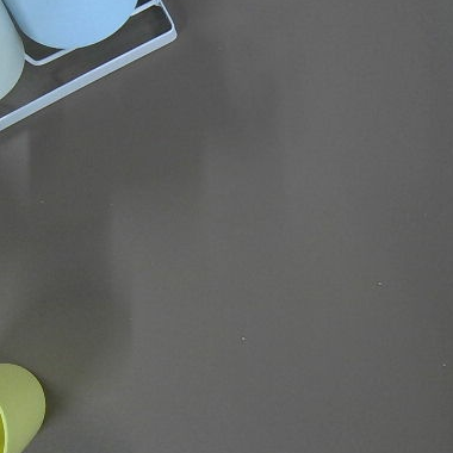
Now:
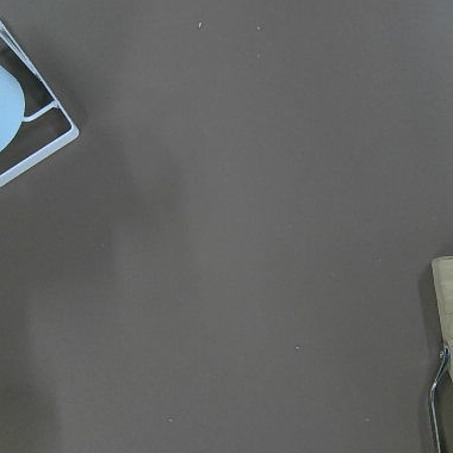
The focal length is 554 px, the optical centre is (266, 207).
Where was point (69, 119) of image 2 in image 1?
[170, 19]
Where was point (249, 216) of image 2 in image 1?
[344, 143]
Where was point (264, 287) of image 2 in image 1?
[351, 218]
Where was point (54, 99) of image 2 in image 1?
out of view
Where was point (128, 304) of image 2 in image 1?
[211, 217]
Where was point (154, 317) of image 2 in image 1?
[236, 234]
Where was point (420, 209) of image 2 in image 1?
out of view
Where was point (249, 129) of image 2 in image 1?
[354, 52]
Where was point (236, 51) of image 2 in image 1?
out of view
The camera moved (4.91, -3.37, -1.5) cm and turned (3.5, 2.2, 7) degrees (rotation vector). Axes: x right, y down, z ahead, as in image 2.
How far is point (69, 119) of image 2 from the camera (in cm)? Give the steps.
Match in image 1: (170, 19)
Lens distortion: small
With the camera's turn undone = (170, 19) rotated by (-3.5, -2.2, -7) degrees = (130, 69)
Parallax in x = 130 - 69 = 61 px
Pixels from centre = 130 - 266 = -136 px
Depth = (focal length · move right - pixels from centre · move ahead) / parallax = (554 · 4.91 - (-136) · (-1.5)) / 61 = (2720.14 - 204) / 61 = 2516.14 / 61 = 41.2 cm
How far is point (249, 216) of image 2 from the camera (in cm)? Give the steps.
Match in image 1: (344, 143)
Lens distortion: small
With the camera's turn undone = (344, 143) rotated by (-3.5, -2.2, -7) degrees = (316, 170)
Parallax in x = 316 - 249 = 67 px
Pixels from centre = 316 - 266 = 50 px
Depth = (focal length · move right - pixels from centre · move ahead) / parallax = (554 · 4.91 - 50 · (-1.5)) / 67 = (2720.14 - (-75)) / 67 = 2795.14 / 67 = 41.7 cm
